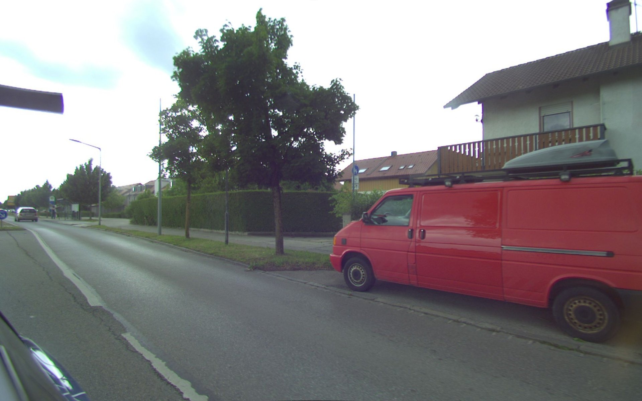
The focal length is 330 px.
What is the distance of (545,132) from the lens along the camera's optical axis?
1154 cm

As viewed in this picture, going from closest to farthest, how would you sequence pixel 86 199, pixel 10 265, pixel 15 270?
pixel 15 270, pixel 10 265, pixel 86 199

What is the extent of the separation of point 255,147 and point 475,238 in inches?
234

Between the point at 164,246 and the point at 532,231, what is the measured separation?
13.1 meters

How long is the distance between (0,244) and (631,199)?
738 inches

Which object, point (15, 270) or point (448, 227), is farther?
point (15, 270)

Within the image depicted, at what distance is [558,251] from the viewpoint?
399 centimetres

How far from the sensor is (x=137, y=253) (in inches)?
442

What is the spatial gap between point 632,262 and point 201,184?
46.6 feet

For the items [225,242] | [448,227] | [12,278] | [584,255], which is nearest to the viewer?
[584,255]

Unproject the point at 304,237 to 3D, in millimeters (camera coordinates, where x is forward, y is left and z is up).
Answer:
(16787, 570, -1842)

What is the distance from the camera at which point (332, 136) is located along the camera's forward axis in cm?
837

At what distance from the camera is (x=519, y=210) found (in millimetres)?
4341

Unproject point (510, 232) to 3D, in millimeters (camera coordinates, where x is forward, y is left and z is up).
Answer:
(4351, -2534, -420)

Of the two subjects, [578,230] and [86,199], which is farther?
[86,199]

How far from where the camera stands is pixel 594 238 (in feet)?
12.4

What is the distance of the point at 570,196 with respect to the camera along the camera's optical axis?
401cm

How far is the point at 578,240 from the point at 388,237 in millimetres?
2527

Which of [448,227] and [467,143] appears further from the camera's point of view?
[467,143]

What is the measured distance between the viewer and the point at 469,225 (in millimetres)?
4741

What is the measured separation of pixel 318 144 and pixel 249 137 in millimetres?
1857

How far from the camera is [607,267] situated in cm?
364

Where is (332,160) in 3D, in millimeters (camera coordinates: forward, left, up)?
(9687, -479, 1088)
